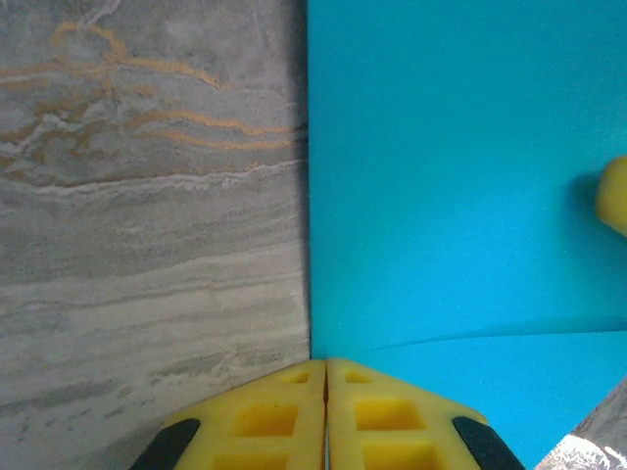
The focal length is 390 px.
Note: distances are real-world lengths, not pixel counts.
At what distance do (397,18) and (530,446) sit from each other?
0.14 meters

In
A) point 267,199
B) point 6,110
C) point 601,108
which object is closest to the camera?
point 6,110

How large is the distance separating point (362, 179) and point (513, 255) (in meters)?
0.05

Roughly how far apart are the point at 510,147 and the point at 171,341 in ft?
0.30

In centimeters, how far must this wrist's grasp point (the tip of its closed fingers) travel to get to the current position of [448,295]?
3.9

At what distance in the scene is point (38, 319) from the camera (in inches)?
2.43

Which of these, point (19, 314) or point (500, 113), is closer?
point (19, 314)

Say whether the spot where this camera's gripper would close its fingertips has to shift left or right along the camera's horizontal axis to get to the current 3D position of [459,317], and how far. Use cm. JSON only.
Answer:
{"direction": "right", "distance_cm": 3.7}

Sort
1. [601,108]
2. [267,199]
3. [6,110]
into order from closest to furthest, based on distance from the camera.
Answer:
[6,110], [267,199], [601,108]

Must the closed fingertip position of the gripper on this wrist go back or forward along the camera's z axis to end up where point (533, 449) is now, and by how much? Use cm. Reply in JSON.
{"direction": "forward", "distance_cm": 3.5}

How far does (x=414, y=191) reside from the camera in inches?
3.60

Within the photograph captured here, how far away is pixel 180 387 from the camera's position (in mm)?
76

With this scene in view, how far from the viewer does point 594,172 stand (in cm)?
10.6

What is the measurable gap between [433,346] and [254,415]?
54 millimetres

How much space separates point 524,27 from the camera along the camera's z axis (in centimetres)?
9.1

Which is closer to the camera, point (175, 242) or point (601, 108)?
point (175, 242)

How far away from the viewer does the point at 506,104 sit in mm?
94

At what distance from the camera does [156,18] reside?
0.06 metres

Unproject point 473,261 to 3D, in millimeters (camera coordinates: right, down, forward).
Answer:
(41, 7, 102)

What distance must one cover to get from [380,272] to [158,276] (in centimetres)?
5.0

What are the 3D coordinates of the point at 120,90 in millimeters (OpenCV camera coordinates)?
(-32, -24, 62)

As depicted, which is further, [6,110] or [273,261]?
[273,261]

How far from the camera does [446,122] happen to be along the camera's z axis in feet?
0.30

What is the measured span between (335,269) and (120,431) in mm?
53

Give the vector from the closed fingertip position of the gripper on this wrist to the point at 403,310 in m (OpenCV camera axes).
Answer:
(0.020, -0.016, 0.005)

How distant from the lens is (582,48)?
0.10 m

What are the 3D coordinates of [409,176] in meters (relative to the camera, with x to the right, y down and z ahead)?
(0.021, -0.014, 0.090)
